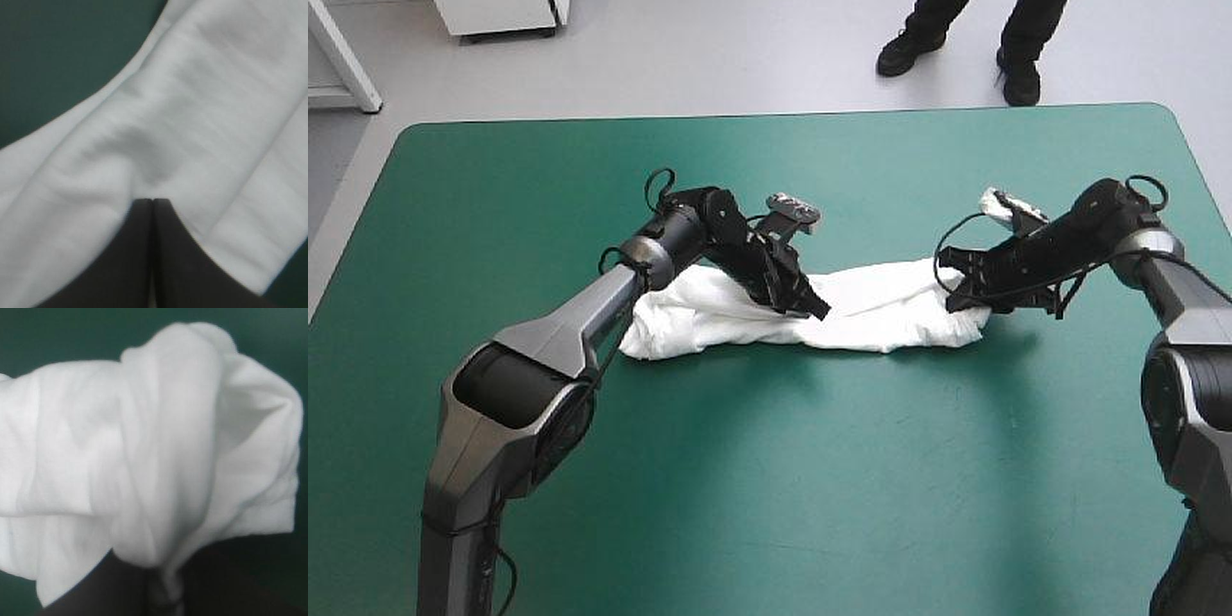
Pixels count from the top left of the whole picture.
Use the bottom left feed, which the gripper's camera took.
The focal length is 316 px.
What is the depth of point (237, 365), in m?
0.098
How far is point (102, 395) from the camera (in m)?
0.104
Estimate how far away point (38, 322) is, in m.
0.148
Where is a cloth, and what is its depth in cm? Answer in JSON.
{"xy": [145, 436], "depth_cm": 9.3}
